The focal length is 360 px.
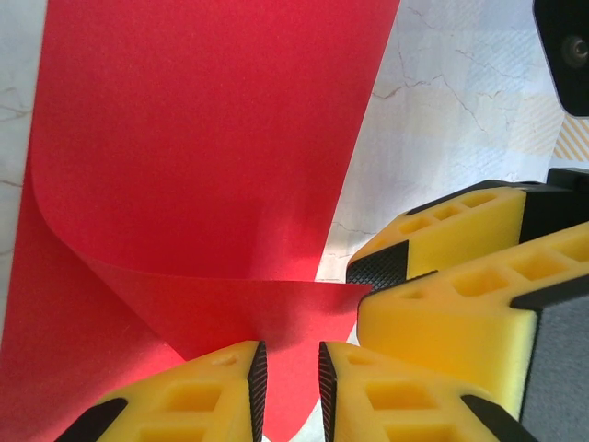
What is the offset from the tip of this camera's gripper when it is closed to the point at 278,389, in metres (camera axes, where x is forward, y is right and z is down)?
(0.044, -0.005, 0.028)

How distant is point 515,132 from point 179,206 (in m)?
0.316

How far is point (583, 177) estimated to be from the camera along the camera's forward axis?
11.8cm

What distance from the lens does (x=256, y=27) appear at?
90 mm

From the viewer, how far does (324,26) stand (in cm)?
10.7

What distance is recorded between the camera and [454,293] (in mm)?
81

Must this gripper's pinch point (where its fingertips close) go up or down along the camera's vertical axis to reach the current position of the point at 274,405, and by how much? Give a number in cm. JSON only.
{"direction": "down", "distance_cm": 3.6}

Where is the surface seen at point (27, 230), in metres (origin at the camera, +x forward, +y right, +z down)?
(0.067, -0.049, 0.002)

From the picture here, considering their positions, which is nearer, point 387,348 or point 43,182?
point 43,182

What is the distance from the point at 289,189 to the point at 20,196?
7.2cm

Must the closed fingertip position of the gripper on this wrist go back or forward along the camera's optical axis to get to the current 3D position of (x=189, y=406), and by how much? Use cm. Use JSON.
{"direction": "back", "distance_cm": 2.3}

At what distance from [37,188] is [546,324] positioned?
0.322 feet

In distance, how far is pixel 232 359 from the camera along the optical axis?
0.079 meters

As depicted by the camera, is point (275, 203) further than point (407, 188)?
No

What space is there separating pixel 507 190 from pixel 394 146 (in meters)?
0.052

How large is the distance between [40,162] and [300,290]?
73 mm

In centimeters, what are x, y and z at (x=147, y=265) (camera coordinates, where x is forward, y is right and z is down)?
(8.8, -3.5, 1.1)

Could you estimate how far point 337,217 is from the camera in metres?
0.143

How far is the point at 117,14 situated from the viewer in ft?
0.221

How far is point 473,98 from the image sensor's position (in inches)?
8.30

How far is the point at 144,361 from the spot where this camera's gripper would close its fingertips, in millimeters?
39

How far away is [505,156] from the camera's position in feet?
0.992

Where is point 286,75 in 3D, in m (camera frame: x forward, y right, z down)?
(0.102, -0.001, -0.042)

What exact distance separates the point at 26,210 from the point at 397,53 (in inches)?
5.22

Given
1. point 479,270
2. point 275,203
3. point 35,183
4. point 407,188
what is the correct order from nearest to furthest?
point 35,183
point 479,270
point 275,203
point 407,188

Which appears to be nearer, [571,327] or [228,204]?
[571,327]

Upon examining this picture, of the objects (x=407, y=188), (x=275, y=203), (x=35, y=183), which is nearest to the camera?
(x=35, y=183)
